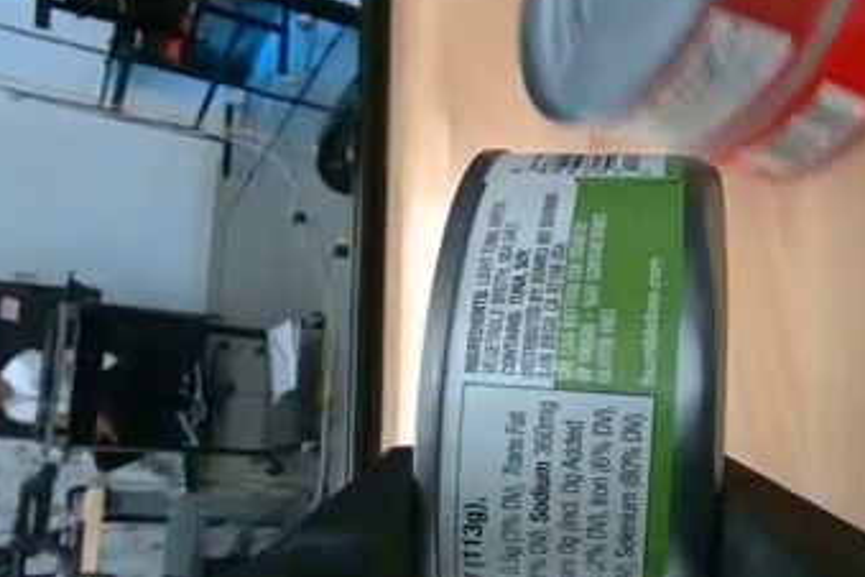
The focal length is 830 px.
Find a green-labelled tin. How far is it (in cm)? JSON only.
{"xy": [572, 435], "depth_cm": 8.3}
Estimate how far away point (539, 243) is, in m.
0.090
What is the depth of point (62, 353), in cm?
342.2
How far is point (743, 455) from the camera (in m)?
0.219
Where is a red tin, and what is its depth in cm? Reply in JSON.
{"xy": [771, 8], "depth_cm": 16.1}
